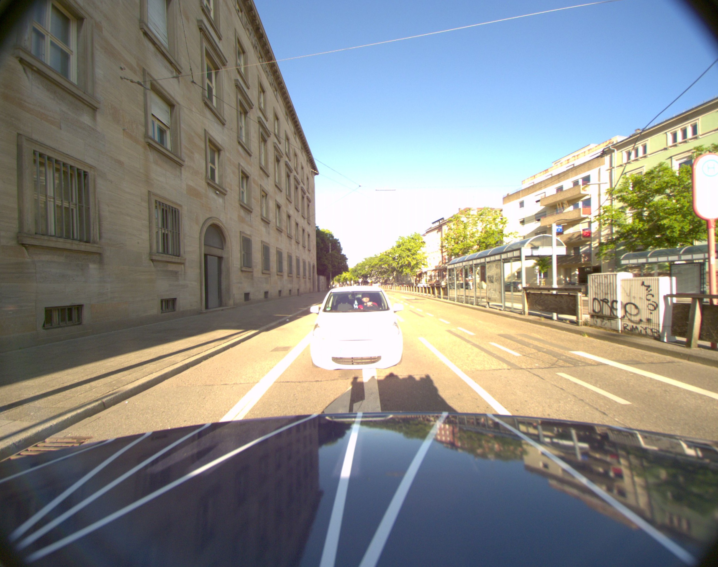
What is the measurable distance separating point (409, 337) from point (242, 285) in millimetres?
12086

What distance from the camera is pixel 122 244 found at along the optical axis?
787cm

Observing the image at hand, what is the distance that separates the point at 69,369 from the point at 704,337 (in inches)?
466

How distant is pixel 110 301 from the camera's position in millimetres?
7488

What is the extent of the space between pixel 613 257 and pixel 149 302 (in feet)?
133

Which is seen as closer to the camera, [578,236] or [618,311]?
[618,311]

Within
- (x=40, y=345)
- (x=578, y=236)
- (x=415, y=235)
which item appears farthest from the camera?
(x=415, y=235)

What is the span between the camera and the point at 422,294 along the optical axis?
28.4 meters

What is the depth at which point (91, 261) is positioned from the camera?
6.96 metres

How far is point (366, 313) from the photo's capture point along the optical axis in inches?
214

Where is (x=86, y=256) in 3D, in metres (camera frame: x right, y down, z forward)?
(-7.35, -0.80, 6.78)

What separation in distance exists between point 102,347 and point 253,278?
437 inches

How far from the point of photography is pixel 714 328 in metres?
4.44

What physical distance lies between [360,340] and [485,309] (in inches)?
426

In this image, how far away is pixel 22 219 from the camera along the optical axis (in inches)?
218

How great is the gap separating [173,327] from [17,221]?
15.3 ft

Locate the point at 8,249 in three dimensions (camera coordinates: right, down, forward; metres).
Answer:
(-7.44, -0.79, 5.34)

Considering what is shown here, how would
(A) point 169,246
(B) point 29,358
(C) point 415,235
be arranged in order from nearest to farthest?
(B) point 29,358 → (A) point 169,246 → (C) point 415,235

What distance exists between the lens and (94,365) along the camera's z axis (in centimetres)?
505

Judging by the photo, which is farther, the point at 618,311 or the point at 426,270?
the point at 426,270

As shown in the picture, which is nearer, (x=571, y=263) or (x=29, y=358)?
(x=29, y=358)

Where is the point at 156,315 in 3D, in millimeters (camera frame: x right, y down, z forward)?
(-7379, 1045, 9111)

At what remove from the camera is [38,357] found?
5.48 m
